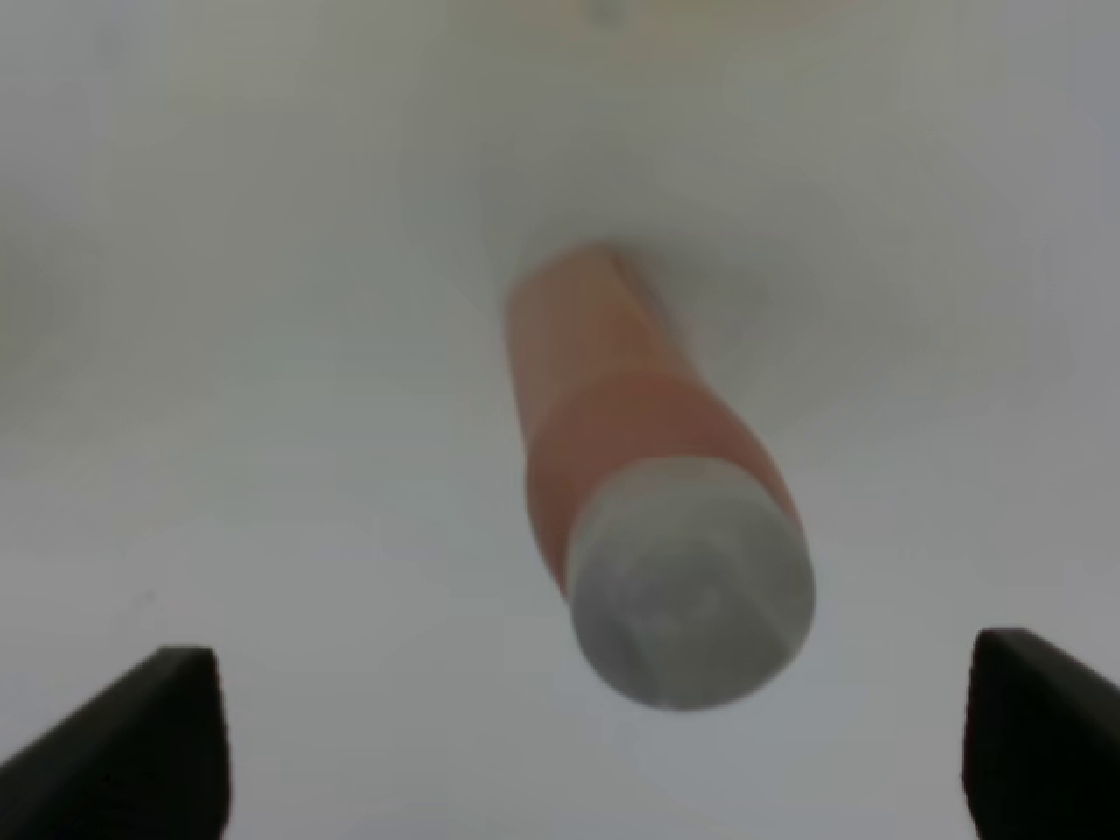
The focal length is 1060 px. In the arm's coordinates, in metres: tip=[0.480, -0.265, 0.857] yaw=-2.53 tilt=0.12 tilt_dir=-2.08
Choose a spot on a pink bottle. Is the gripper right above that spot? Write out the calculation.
Pink bottle: pixel (657, 508)
Spot straight below the gripper: (491, 356)
Gap right in the image ≈ 0.012 m
Gap up in the image ≈ 0.011 m (as if seen from straight overhead; perspective puts the point's pixel below the landing spot)
Image right, in the arm's axes = (cos(yaw), sin(yaw)) = (cos(-2.53), sin(-2.53)) = (-0.819, -0.574)
Image up, in the arm's axes = (-sin(yaw), cos(yaw)) = (0.574, -0.819)
Move = gap right × image right + gap up × image up = 0.012 × (-0.819, -0.574) + 0.011 × (0.574, -0.819) = (-0.004, -0.016) m
New position = tip + move = (0.480, -0.265) + (-0.004, -0.016) = (0.476, -0.281) m
Distance to move = √((-0.004)² + (-0.016)²) = 0.016 m
Lined up (within 0.02 m)? 0.016 < 0.02, so yes
